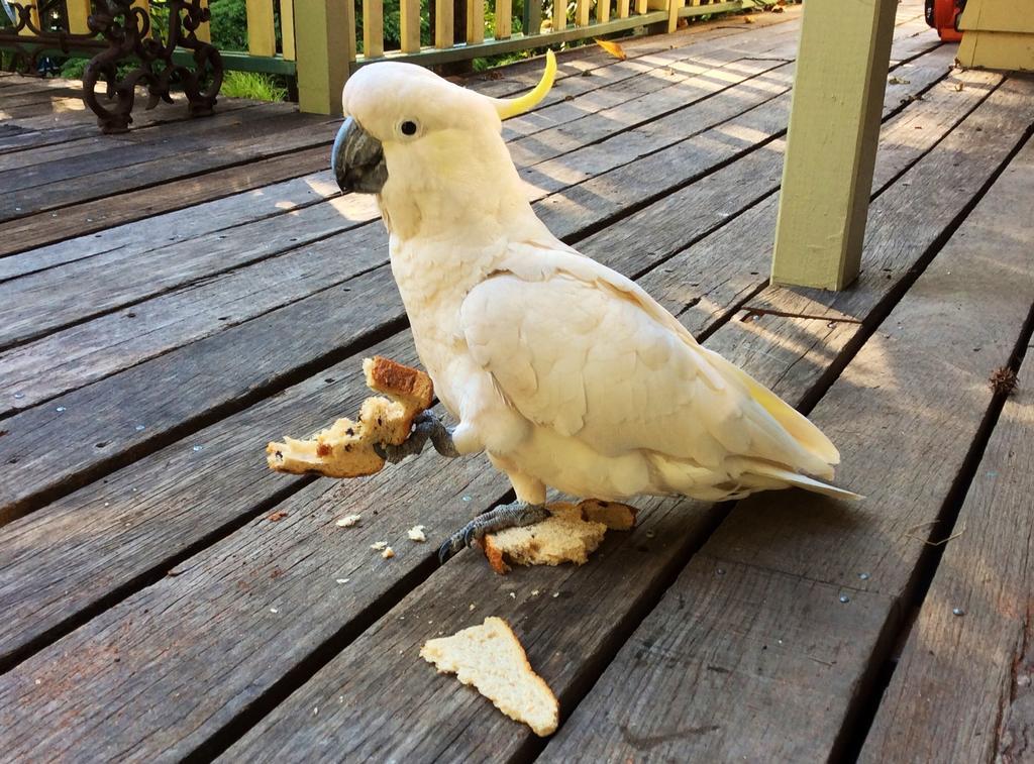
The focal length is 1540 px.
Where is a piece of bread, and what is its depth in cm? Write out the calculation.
Position in the image: (365, 432)
Opposite edges: (278, 471), (429, 378)
Span in the image = sqrt((429 - 278)**2 + (471 - 378)**2) = 177 px
Real span ~ 12.0 cm
Depth = focal length * real span / span in the image = 1540 * 12.0 / 177 = 104.4 cm
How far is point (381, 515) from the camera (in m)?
1.108
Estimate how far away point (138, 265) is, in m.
1.546
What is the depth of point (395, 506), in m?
1.120
